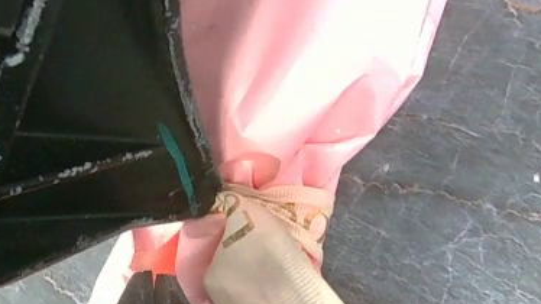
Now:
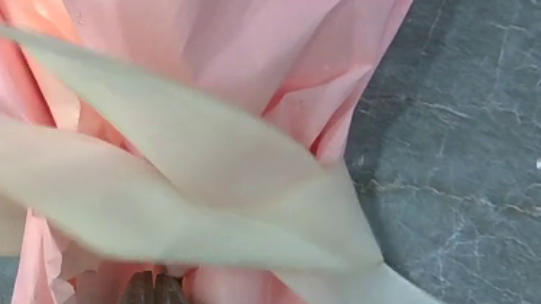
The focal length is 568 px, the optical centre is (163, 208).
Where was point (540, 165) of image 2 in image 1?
[536, 179]
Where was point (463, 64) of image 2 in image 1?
[477, 93]
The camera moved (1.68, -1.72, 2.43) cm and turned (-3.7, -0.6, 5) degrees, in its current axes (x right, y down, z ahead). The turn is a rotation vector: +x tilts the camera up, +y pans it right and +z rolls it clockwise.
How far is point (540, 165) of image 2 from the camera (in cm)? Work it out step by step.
Match in image 1: (536, 179)
Lens distortion: too large to triangulate
Depth ≈ 12.8 cm
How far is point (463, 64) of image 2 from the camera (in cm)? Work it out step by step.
Match in image 1: (477, 93)
Lens distortion: small
Without the rotation = (477, 93) rotated by (3.7, 0.6, -5) degrees = (477, 25)
Shift in y = 25 - 64 = -39 px
Pixels from centre = 25 - 208 = -183 px
Depth = (focal length · move down - pixels from centre · move ahead) / shift = (568 · (-1.72) - (-183) · 2.43) / (-39) = (-976.96 - (-444.69)) / (-39) = -532.27 / (-39) = 13.6 cm
